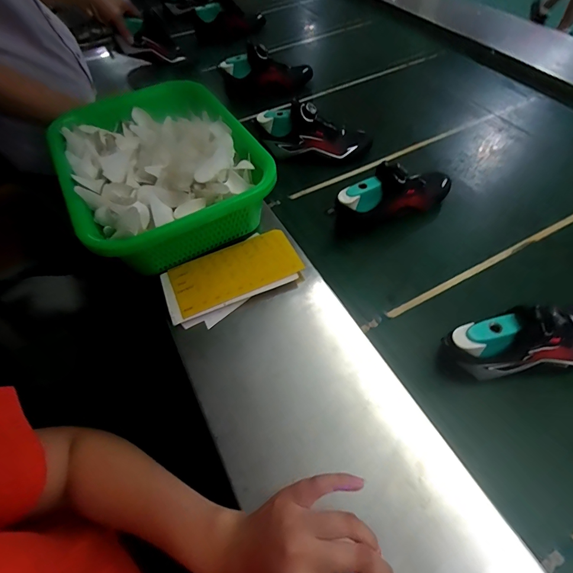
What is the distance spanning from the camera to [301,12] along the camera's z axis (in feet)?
4.77

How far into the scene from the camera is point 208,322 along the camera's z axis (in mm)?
504

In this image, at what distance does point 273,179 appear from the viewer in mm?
515

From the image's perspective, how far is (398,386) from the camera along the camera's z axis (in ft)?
1.46

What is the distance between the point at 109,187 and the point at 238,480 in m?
0.44

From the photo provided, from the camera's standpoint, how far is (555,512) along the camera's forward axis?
1.263 feet

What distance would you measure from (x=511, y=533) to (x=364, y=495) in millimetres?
147

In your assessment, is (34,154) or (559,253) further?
(34,154)

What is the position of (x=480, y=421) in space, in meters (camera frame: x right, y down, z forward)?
(0.254, 0.177, 0.462)

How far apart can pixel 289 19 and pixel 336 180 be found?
3.697 feet

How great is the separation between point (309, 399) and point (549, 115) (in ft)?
2.82

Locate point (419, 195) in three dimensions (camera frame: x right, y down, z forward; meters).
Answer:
(0.232, -0.158, 0.612)

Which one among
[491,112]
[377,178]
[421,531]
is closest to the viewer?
[421,531]

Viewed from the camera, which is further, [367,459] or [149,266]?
[149,266]

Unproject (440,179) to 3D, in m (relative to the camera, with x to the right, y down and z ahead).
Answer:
(0.278, -0.194, 0.638)

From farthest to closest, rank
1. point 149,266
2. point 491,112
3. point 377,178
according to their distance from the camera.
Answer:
point 491,112, point 377,178, point 149,266

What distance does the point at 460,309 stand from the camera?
53.6 centimetres

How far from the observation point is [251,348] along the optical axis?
0.48m

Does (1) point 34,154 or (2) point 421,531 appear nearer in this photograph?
(2) point 421,531

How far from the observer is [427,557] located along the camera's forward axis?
344 mm

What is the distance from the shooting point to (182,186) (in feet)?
1.76

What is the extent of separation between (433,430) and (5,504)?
0.42 m

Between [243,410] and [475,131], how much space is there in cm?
77.3
